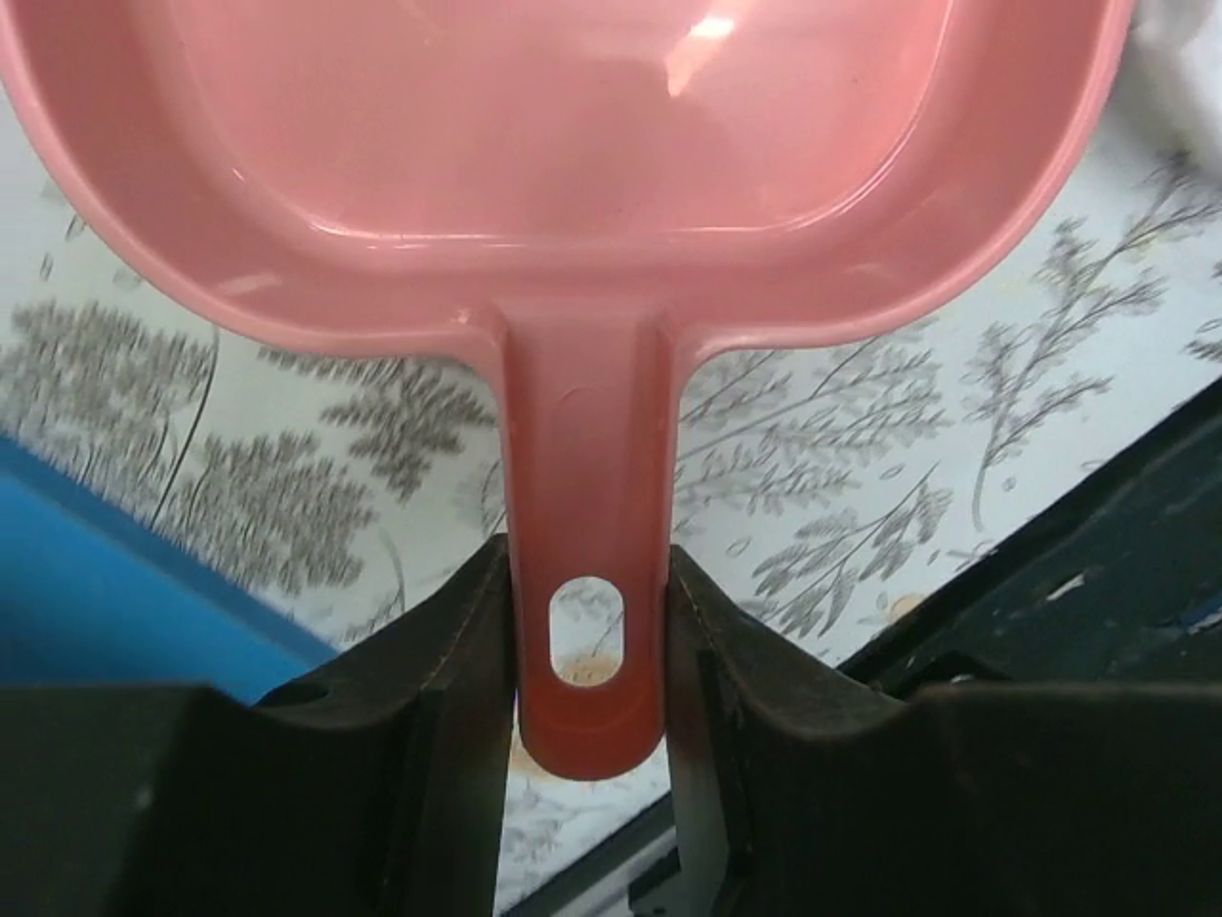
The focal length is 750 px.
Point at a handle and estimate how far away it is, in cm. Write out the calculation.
Position in the image: (592, 400)
Edge pixels: (510, 541), (669, 541)
Size in the image = 669 − 510 = 159 px
Physical size ≈ 2.6 cm
Distance = focal length × physical size ÷ size in the image = 750 × 2.6 ÷ 159 = 12.3 cm
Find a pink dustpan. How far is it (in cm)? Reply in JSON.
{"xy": [579, 199], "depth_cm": 12.3}
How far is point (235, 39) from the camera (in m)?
0.110
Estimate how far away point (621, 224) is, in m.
0.125
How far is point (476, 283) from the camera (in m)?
0.117
